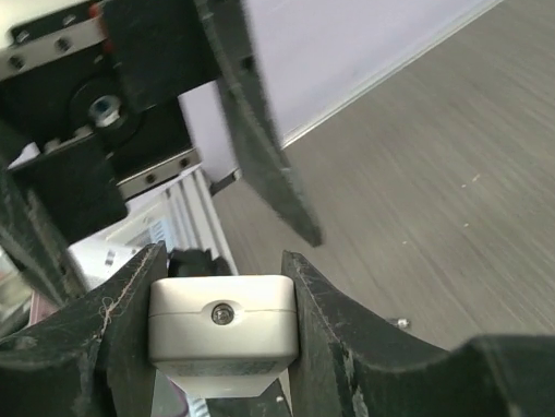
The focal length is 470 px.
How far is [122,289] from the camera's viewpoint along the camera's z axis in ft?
0.33

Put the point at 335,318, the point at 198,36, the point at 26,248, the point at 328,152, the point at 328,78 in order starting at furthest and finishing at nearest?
1. the point at 328,78
2. the point at 328,152
3. the point at 198,36
4. the point at 26,248
5. the point at 335,318

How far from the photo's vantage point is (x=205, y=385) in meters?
0.14

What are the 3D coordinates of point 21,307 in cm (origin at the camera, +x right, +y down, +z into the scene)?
(-47.9, 18.5, 83.9)

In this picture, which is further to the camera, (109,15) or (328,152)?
(328,152)

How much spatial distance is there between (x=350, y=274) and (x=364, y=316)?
0.53 m

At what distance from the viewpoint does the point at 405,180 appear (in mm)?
650

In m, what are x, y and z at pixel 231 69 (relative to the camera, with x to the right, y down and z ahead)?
(-0.019, -0.057, 0.192)

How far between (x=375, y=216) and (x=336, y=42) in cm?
32.0

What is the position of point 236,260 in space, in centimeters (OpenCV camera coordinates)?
(-6.4, 7.8, 71.2)

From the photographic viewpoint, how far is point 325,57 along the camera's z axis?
2.611 ft

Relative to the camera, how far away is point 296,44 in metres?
0.76

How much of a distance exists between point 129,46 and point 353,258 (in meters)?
0.48

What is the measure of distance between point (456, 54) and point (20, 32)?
68.3cm

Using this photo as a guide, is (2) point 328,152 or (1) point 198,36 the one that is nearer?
(1) point 198,36

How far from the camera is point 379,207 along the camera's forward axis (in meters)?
0.65

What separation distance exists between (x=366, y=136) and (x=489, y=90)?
17.2 cm

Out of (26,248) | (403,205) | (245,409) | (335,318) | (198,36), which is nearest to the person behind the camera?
(335,318)

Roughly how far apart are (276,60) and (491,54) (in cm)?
31.6

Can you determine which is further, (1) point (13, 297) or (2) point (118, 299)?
(1) point (13, 297)

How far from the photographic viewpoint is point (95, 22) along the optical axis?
18.2 cm

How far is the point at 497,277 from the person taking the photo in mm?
532

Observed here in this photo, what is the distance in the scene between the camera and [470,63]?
706mm
